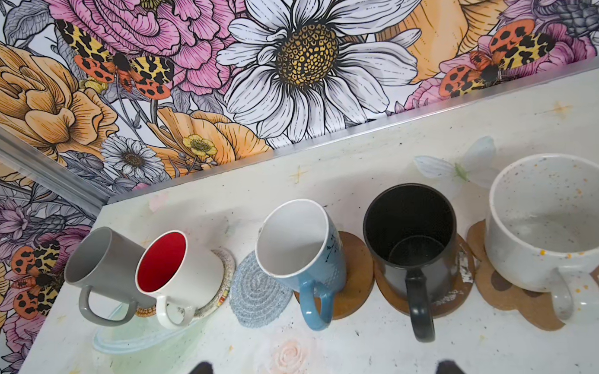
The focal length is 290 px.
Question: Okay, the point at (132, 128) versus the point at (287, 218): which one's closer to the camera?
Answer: the point at (287, 218)

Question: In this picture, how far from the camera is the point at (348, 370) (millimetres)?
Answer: roughly 298mm

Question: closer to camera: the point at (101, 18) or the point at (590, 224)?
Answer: the point at (590, 224)

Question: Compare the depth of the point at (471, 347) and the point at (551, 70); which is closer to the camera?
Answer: the point at (471, 347)

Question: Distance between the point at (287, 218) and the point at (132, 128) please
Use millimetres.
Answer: roughly 438mm

